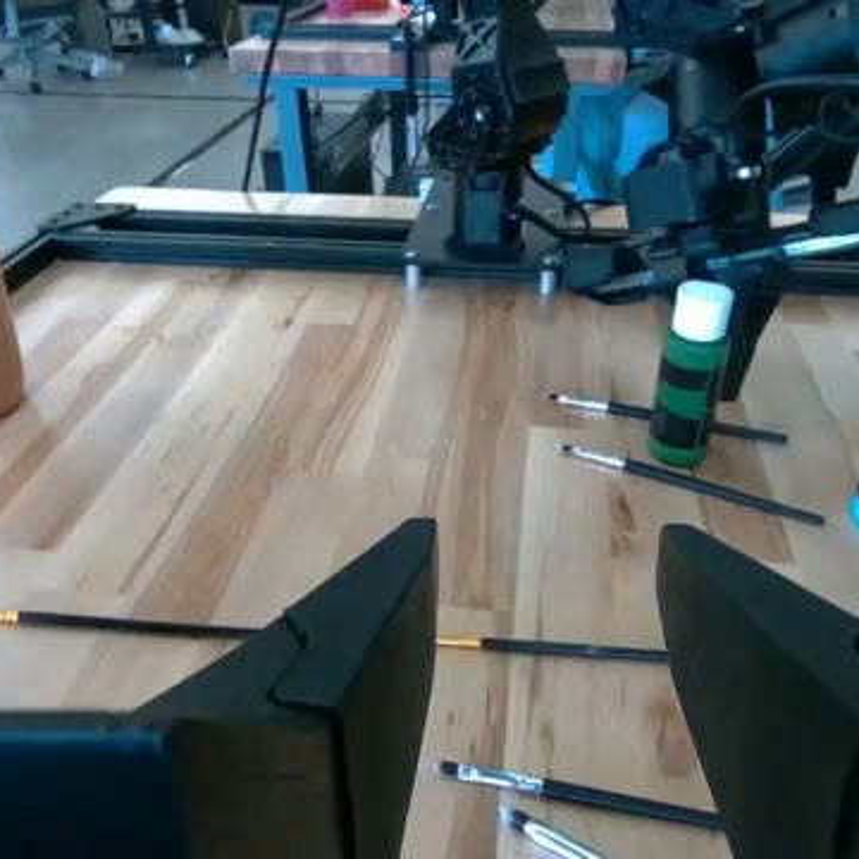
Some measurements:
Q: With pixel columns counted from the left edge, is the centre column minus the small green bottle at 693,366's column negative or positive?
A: negative
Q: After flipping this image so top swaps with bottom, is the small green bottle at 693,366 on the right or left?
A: right
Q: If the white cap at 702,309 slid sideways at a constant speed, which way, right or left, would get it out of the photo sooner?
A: right
